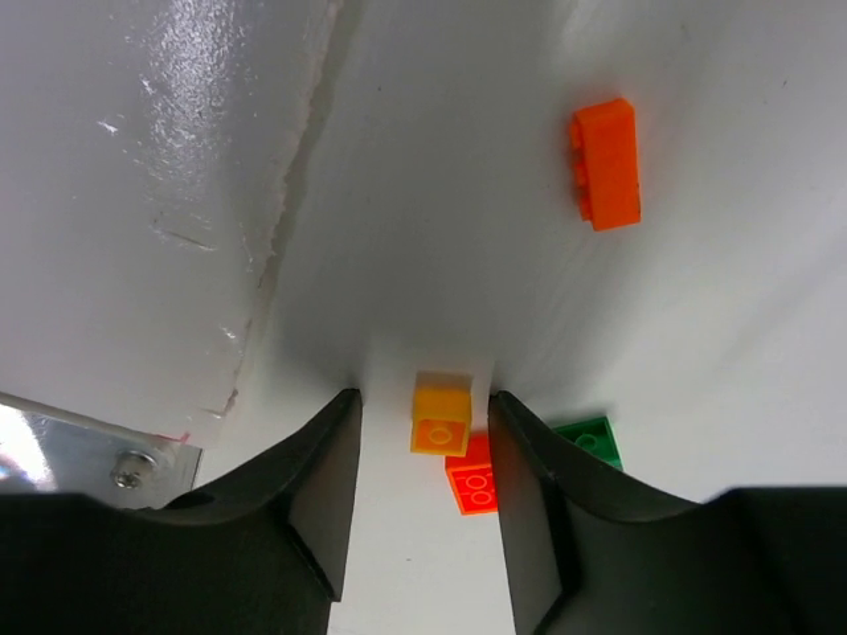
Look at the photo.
**Question:** Going straight to the small orange lego at (442,410) from the green lego at (592,435), does the wrist move toward the image's left or right side?
**Answer:** Left

**Question:** After rotating the image 180 degrees, does the green lego at (592,435) appear to the left of the small orange lego at (442,410)?
**Answer:** Yes

